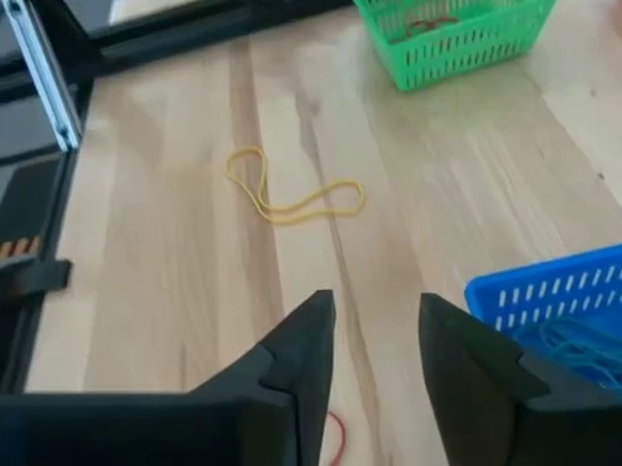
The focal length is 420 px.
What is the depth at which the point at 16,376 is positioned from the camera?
0.986ft

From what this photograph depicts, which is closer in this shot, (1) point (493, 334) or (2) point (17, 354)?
(1) point (493, 334)

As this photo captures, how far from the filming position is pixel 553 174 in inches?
11.34

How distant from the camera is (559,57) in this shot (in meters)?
0.349

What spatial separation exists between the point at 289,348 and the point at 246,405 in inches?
1.46

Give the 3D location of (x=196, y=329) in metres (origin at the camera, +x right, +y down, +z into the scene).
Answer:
(-0.076, 0.065, 0.288)

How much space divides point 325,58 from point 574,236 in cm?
28.3

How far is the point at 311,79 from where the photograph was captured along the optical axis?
405mm

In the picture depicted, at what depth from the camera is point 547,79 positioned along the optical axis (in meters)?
0.338

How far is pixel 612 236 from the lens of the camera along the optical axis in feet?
0.832

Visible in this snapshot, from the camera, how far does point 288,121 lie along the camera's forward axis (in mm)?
381

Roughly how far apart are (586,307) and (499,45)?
235mm

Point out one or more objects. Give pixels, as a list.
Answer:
- yellow band (288,209)

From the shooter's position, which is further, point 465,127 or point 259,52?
point 259,52

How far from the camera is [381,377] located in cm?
24.2

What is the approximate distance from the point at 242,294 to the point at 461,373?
23.1 centimetres

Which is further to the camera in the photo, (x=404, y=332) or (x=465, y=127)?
(x=465, y=127)

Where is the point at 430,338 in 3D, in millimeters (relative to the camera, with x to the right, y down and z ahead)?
(27, 23, 92)
